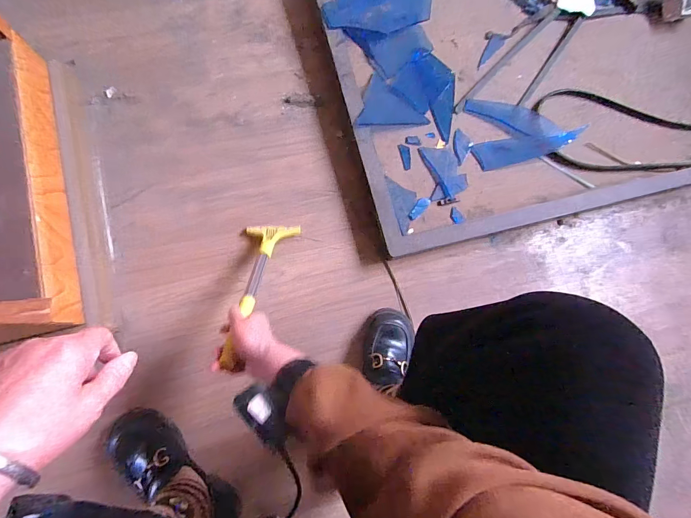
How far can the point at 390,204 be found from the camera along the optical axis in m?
0.657

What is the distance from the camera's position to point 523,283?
26.65 inches

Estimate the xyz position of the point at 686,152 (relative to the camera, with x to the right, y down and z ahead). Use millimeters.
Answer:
(674, -210, 698)

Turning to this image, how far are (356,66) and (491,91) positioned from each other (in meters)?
0.286

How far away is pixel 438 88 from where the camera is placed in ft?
2.343

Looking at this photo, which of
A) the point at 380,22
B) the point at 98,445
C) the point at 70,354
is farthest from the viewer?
the point at 380,22

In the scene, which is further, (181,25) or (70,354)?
(181,25)

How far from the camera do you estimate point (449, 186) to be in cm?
68.9

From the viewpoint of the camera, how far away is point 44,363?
22.1 cm

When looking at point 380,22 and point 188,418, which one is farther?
point 380,22

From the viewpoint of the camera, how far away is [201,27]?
2.308ft

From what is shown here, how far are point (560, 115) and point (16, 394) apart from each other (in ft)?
2.931

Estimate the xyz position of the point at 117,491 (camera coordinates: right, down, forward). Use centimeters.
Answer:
(-36.1, 36.9, 56.0)

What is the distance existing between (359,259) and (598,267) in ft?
1.557

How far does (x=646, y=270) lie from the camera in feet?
2.254

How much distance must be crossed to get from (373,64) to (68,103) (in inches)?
21.72

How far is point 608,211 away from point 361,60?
23.08 inches

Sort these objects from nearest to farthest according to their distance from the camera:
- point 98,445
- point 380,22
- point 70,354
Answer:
point 70,354 → point 98,445 → point 380,22

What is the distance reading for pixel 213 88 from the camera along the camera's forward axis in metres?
0.683

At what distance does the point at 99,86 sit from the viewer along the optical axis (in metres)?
0.650

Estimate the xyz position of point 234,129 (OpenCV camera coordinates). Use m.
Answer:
(-0.211, -0.247, 0.674)

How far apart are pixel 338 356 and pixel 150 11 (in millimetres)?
769
